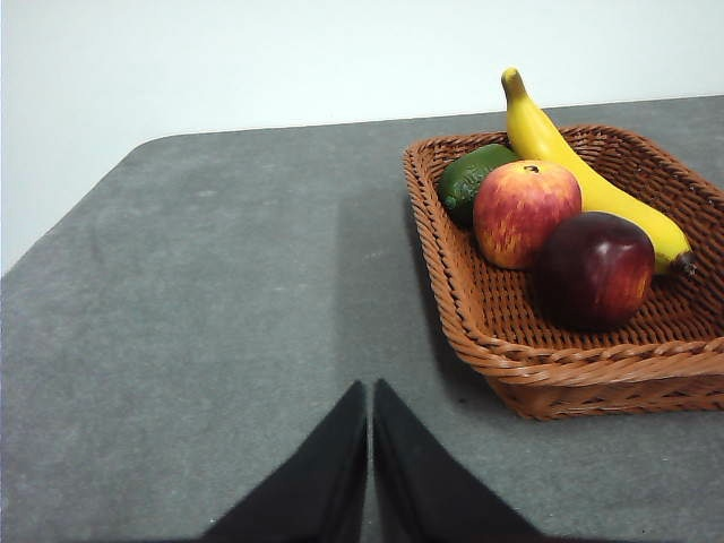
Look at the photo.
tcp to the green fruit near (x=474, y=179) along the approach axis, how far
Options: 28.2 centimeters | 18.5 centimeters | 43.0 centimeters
28.2 centimeters
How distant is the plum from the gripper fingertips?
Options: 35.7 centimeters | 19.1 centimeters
19.1 centimeters
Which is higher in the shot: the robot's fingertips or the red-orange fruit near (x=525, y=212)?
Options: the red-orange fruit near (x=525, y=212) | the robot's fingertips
the red-orange fruit near (x=525, y=212)
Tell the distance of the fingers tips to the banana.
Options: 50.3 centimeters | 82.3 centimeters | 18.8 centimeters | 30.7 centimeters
30.7 centimeters
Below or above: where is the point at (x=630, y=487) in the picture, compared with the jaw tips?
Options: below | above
below
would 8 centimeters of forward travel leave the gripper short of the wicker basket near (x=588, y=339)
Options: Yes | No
Yes
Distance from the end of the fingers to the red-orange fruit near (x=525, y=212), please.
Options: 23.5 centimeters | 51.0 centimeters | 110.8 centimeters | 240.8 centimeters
23.5 centimeters
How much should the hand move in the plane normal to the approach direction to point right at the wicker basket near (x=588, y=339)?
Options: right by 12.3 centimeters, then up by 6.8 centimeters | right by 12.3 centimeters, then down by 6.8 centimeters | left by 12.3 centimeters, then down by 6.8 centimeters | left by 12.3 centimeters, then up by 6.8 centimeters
right by 12.3 centimeters, then down by 6.8 centimeters
